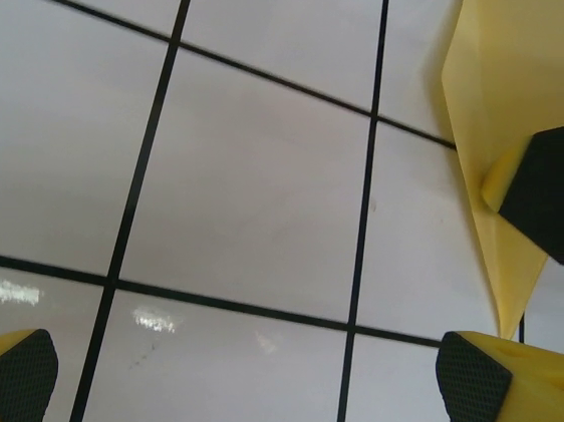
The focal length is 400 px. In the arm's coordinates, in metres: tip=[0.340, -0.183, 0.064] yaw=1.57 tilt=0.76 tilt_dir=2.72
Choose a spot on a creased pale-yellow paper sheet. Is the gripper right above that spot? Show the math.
Creased pale-yellow paper sheet: at (502, 76)
Spot straight below the gripper: (190, 329)
Offset right in the image ≈ 0.174 m
Offset up in the image ≈ 0.134 m
Image right, in the arm's axes = (cos(yaw), sin(yaw)) = (cos(1.57), sin(1.57)) = (0.001, 1.000)
Image up, in the arm's axes = (-sin(yaw), cos(yaw)) = (-1.000, 0.001)
Move = offset right · image right + offset up · image up = 0.174 · (0.001, 1.000) + 0.134 · (-1.000, 0.001) = (-0.134, 0.174) m
Goal = tip + move = (0.340, -0.183) + (-0.134, 0.174) = (0.206, -0.009) m
Distance to move = √((-0.134)² + 0.174²) = 0.220 m
Lined up (within 0.02 m)? 0.220 ≥ 0.02, so no
